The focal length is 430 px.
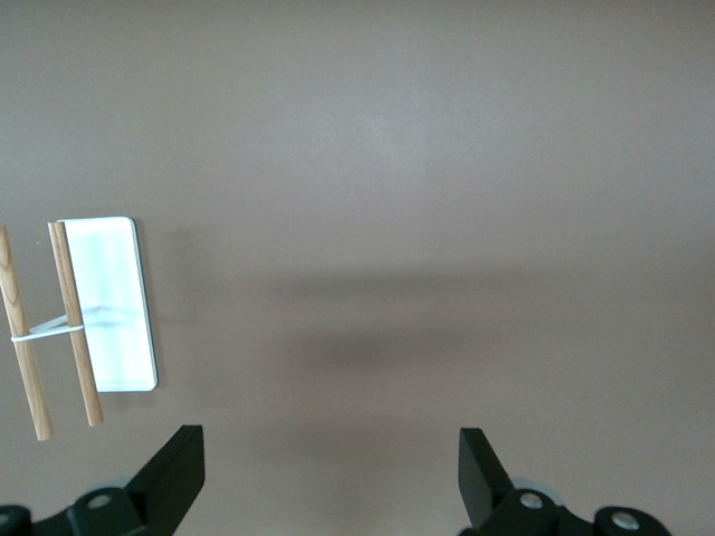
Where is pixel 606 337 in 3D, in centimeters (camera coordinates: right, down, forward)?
(31.3, 8.3, 55.0)

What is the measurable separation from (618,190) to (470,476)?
0.498 metres

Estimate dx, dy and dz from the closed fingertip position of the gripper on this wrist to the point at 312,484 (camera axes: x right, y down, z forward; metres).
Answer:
(-0.059, 0.239, 0.451)

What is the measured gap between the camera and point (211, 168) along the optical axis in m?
0.541

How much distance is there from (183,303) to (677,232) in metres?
0.629

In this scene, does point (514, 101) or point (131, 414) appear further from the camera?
point (131, 414)

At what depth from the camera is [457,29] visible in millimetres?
494

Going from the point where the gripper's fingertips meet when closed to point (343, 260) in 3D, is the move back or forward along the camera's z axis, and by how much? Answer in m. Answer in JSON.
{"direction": "forward", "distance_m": 0.388}

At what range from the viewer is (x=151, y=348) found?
588 mm

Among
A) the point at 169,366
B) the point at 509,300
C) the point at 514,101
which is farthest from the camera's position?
the point at 169,366

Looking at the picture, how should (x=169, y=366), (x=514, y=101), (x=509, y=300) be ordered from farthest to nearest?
(x=169, y=366)
(x=509, y=300)
(x=514, y=101)

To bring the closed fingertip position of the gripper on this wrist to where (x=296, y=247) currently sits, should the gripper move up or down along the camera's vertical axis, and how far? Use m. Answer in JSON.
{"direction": "up", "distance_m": 0.095}

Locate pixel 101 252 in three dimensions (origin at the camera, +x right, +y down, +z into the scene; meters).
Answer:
(-0.342, -0.026, 0.566)

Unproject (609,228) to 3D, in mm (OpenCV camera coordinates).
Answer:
(303, -54, 525)

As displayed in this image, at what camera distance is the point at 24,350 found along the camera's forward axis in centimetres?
46.7

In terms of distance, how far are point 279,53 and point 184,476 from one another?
49.9 centimetres

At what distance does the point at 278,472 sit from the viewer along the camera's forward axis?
61.5 centimetres

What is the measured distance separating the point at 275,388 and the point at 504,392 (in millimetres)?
307

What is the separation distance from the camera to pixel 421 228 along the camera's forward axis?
21.21 inches

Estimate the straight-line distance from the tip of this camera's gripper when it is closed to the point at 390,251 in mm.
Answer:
395

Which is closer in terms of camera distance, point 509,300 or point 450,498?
point 509,300

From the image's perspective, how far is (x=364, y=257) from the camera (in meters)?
0.550

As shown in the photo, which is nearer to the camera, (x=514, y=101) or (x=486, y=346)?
(x=514, y=101)

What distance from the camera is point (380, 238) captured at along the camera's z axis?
21.43 inches

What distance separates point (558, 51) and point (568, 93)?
4.7cm

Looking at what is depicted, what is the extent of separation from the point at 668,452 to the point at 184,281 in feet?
2.240

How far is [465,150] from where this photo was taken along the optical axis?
51.8 centimetres
